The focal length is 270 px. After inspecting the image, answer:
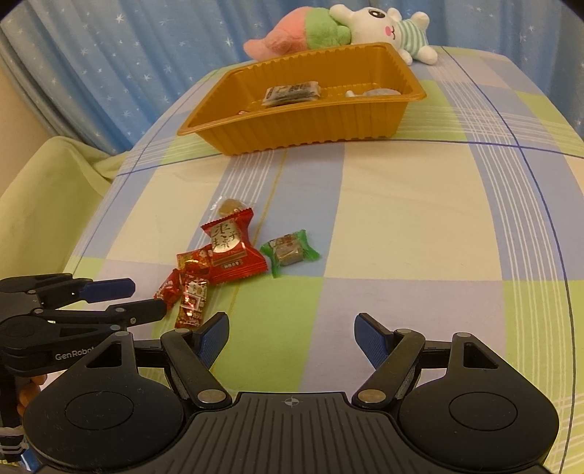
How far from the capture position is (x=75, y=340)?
0.378 feet

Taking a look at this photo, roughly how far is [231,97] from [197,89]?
0.289m

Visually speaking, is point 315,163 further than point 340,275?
Yes

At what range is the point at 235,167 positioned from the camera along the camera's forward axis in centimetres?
32.7

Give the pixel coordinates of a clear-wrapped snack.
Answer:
(372, 93)

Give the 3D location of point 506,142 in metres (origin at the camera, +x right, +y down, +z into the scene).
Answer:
(0.257, -0.131, 0.230)

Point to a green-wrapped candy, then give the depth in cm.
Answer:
(288, 250), 22.0 cm

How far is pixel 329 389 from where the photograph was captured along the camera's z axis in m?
0.168

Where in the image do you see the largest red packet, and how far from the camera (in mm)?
[231, 251], 221 mm

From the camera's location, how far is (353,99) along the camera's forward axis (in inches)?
8.67

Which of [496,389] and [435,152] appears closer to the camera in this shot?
[496,389]

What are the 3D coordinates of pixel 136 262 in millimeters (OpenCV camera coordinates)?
(-184, 12, 288)

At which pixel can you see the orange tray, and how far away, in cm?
(292, 123), 26.9 cm

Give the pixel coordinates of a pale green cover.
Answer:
(43,190)

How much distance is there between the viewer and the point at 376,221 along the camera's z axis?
22.9 cm

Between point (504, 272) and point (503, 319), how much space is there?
3.9cm

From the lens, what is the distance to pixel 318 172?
0.917ft

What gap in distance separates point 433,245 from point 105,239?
41.4cm

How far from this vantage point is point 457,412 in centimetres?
4.5

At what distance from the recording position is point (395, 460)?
0.037 meters

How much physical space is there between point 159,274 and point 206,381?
0.773 feet

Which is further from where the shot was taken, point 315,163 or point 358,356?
point 315,163
